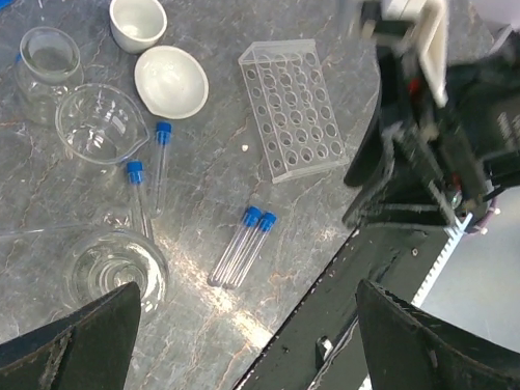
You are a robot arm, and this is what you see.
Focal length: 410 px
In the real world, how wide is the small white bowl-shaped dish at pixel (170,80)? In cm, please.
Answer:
Maybe 6.2cm.
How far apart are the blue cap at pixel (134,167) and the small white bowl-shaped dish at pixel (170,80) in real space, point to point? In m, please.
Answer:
Looks like 0.087m.
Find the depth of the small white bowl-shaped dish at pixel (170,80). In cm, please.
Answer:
36.2cm.
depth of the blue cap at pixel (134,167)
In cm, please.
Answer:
34.6cm from the camera.
